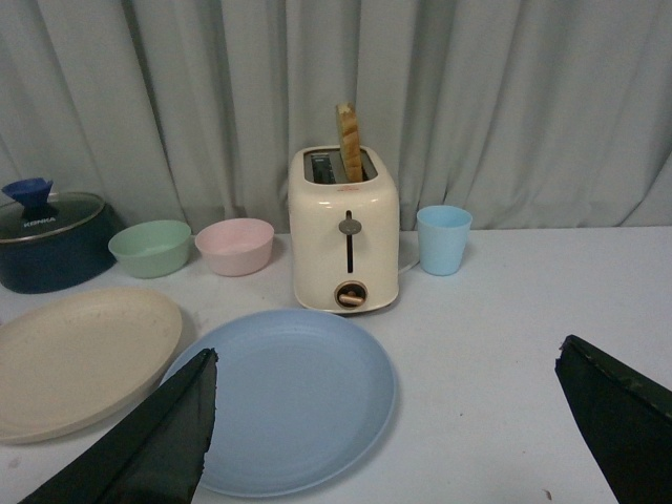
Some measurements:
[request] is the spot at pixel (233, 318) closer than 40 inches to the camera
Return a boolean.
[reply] true
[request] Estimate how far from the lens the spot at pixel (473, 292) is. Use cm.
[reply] 57.0 centimeters
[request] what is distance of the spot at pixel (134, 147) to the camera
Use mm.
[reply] 629 millimeters
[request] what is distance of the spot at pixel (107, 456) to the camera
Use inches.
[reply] 2.6 inches
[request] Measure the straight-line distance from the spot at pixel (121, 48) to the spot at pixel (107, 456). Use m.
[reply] 0.625 meters
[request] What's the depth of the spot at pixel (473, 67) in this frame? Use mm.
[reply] 558 millimeters
